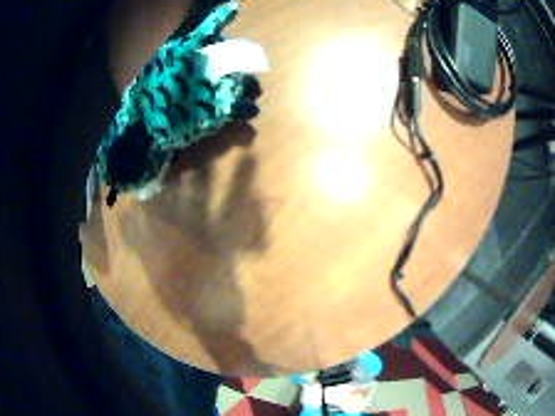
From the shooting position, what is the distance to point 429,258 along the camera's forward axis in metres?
0.172

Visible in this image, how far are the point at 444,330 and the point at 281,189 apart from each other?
3125 millimetres

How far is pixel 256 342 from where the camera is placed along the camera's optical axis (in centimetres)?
23.9

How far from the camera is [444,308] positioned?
158.2cm

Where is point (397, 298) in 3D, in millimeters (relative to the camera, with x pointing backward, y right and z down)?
(-197, 145, 124)

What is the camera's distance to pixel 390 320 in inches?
8.36

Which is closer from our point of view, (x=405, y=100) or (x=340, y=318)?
(x=405, y=100)

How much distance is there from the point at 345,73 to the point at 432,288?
11.30 inches

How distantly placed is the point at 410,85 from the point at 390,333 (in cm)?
33.3

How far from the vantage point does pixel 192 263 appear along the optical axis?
19.8 centimetres

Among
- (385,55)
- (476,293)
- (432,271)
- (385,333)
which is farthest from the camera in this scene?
(476,293)

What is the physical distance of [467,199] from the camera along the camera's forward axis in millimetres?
142

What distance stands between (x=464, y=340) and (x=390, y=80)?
3680mm

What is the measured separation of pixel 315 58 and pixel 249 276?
0.213 m

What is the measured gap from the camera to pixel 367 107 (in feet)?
0.434

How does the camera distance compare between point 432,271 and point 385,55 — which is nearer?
point 385,55

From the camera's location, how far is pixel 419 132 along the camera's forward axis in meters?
0.121

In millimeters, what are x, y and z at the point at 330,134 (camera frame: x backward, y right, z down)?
(-144, 41, -61)

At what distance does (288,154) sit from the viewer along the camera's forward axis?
0.153 meters

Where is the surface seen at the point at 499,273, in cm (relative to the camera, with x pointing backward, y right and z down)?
(-123.1, 278.4, 103.1)

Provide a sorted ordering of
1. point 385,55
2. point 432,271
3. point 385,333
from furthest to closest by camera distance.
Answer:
point 385,333
point 432,271
point 385,55

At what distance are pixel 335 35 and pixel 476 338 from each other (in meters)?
3.960

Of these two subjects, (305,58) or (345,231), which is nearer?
(305,58)
